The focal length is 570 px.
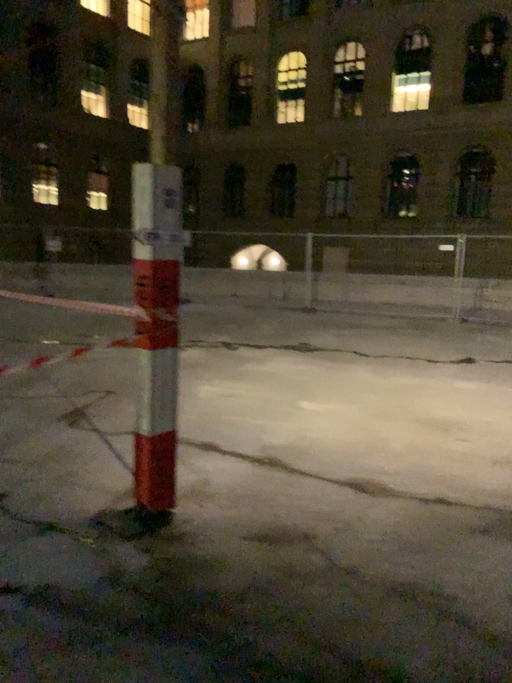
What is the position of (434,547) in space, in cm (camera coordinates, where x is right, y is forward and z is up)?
(98, 312, -116)

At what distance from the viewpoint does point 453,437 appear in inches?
187

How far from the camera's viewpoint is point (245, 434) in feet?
16.0

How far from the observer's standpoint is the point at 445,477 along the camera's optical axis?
4.06 metres

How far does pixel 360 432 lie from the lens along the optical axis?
4906 millimetres

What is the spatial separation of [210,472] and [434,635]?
2062 millimetres

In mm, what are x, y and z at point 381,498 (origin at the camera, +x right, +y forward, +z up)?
(830, 3754, -1083)

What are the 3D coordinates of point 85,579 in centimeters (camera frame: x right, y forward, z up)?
(-81, 272, -117)

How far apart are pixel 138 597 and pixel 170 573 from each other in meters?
0.23

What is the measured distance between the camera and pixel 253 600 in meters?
2.59

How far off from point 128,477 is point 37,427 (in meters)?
1.49

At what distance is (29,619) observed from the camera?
7.94ft

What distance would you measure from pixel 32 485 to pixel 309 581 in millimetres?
2070

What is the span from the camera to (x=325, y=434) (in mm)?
4852

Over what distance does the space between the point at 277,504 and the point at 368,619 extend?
4.02 ft

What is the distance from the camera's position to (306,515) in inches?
137

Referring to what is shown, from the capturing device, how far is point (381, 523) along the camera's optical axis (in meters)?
3.40
